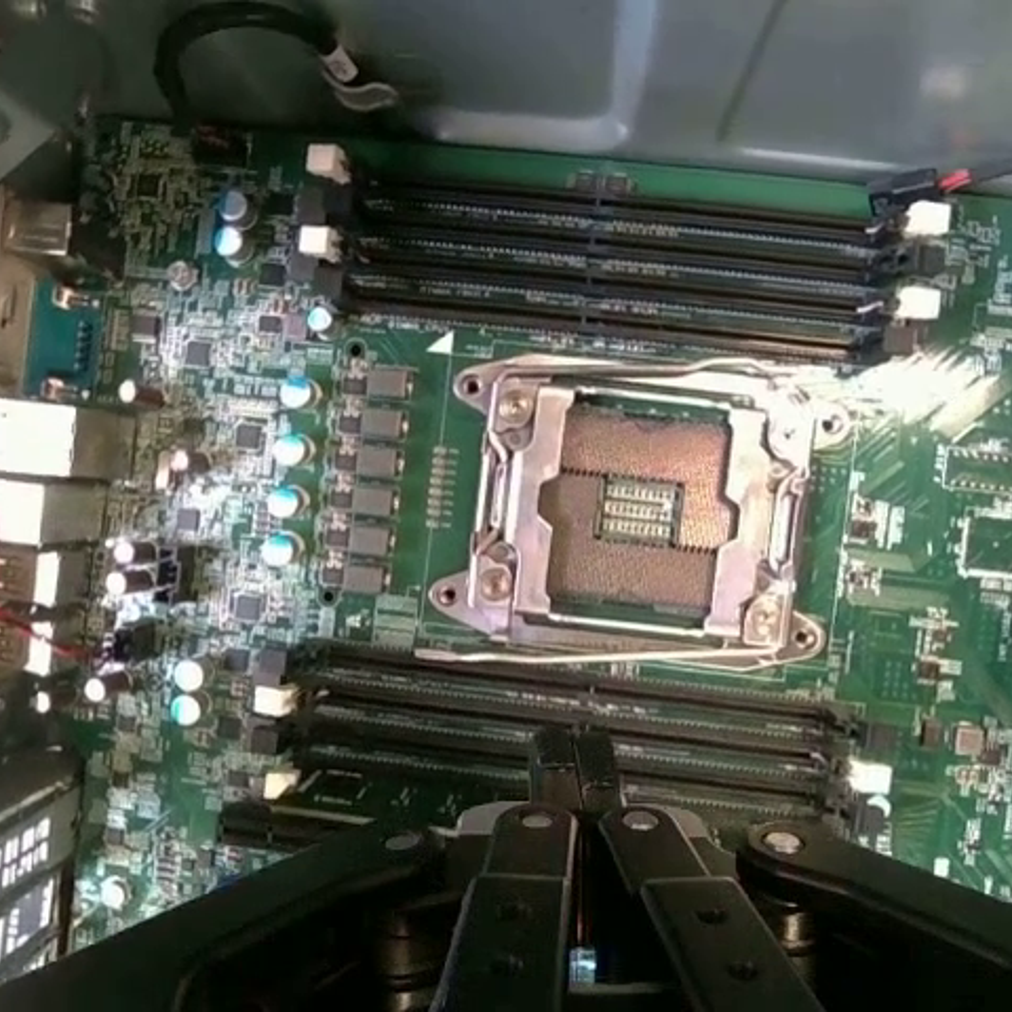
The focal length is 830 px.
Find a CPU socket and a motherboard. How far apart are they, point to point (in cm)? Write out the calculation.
CPU socket: pixel (641, 485), depth ≈ 21.5 cm
Motherboard: pixel (753, 475), depth ≈ 20.9 cm
Difference across the image ≈ 2.7 cm
Depth difference = 21.5 − 20.9 = 0.6 cm
Straight-line distance = √(difference across the image² + depth difference²) = √(2.7² + 0.6²) = 2.8 cm
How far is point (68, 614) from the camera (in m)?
0.219
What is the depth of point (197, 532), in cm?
22.5
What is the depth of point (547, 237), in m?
0.215
